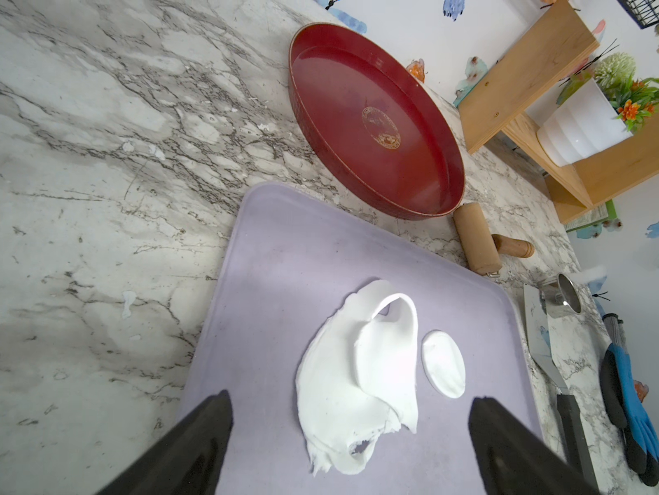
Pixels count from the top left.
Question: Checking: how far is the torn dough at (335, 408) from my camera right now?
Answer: 21.1 cm

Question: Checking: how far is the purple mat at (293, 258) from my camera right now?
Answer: 24.7 cm

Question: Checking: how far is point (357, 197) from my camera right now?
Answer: 32.5 cm

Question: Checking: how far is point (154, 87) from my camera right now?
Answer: 25.3 cm

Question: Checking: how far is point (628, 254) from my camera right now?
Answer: 60.1 cm

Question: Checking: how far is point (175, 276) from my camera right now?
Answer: 19.9 cm

